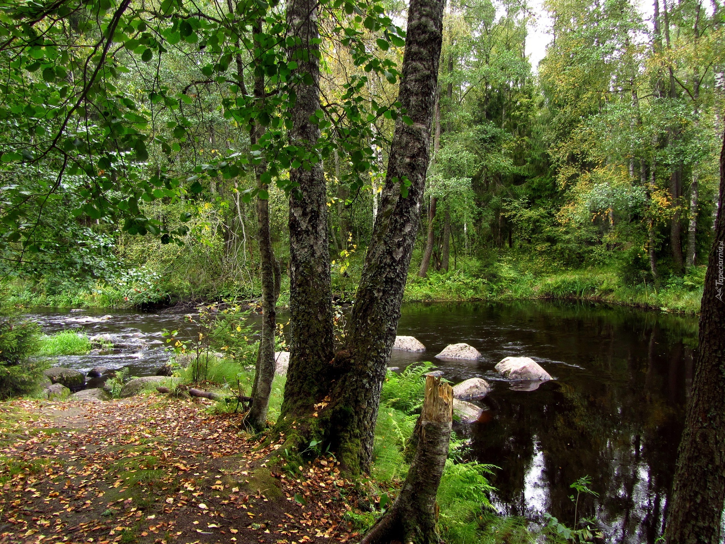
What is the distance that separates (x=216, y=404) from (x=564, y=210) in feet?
68.0

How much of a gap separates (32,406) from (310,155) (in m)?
6.65

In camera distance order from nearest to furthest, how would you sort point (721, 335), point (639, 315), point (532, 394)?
point (721, 335)
point (532, 394)
point (639, 315)

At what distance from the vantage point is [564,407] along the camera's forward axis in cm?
788

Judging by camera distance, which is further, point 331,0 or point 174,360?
point 174,360

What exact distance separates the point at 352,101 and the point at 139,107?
13.7ft

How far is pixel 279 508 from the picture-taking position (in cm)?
300

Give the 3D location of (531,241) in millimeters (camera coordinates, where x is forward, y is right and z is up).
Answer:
(27297, 11528, 2095)

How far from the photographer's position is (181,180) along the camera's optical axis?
310cm

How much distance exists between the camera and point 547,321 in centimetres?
1597

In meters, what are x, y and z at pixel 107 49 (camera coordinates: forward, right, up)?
(1.71, -1.09, 0.95)

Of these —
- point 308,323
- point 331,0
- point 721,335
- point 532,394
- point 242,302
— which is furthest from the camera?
point 532,394

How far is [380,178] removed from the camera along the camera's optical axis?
12.4ft

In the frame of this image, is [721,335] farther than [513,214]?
No

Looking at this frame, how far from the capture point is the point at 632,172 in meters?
19.7

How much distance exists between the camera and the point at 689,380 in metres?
8.91

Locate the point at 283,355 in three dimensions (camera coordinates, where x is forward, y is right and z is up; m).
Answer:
(9.11, -1.81, -1.90)

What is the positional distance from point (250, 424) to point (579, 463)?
15.8 feet

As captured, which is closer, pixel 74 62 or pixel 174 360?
pixel 74 62

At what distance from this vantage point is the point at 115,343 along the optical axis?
42.1 ft

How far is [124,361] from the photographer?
11117mm

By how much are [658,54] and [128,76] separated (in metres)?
18.7

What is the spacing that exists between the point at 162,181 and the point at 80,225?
4512mm
